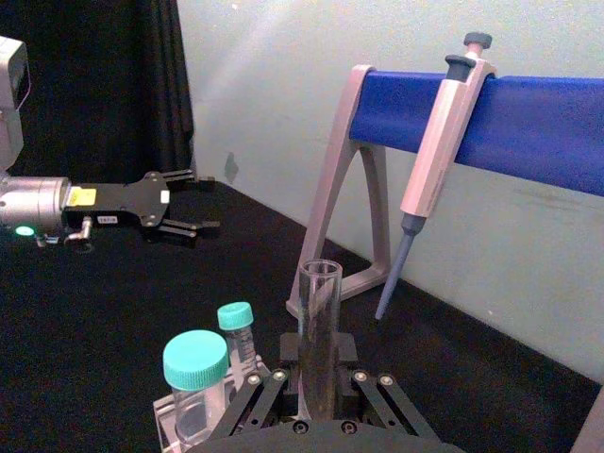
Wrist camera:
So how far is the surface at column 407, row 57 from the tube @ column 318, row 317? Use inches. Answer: 15.9 in
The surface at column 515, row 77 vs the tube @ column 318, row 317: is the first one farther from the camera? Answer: Yes
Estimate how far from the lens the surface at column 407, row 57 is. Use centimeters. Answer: 44.2 cm
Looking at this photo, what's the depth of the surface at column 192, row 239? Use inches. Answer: 14.7 in
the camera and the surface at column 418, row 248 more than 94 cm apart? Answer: No
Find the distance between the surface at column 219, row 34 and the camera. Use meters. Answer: 0.767 m
